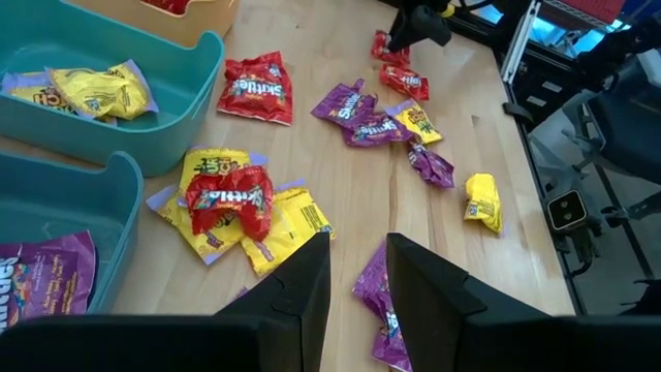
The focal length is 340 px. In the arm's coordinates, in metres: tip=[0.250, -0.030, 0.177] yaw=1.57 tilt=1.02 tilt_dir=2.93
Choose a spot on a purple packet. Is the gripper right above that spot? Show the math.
Purple packet: pixel (377, 300)
Where the gripper would land: (267, 354)
Offset right in the picture ≈ 0.088 m
Offset up in the picture ≈ 0.046 m
Picture right, in the arm's axes = (cos(yaw), sin(yaw)) = (cos(1.57), sin(1.57)) = (0.001, 1.000)
Picture up, in the arm's axes = (-sin(yaw), cos(yaw)) = (-1.000, 0.001)
Move = offset right × picture right + offset up × picture up = 0.088 × (0.001, 1.000) + 0.046 × (-1.000, 0.001) = (-0.046, 0.088) m
New position = tip + move = (0.250, -0.030) + (-0.046, 0.088) = (0.204, 0.058) m
Length of the move = √((-0.046)² + 0.088²) = 0.099 m
Lined up (within 0.02 m)? 0.099 ≥ 0.02, so no
